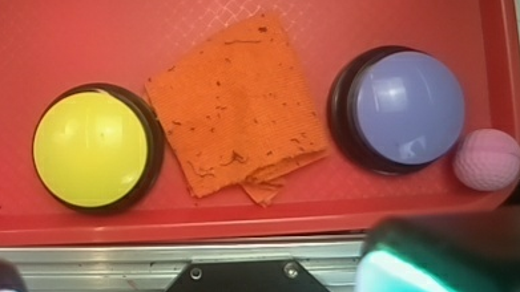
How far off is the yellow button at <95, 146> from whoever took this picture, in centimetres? Estimated at 25.5cm.
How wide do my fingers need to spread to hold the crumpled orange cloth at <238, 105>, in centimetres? 9.8cm wide.
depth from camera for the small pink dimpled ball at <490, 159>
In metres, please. It's roughly 0.265m from the lens.
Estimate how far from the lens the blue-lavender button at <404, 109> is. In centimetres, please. That's 26.4cm.
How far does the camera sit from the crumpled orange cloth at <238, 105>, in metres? About 0.286m from the camera.
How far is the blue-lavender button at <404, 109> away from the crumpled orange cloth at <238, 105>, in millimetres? Just about 102mm.
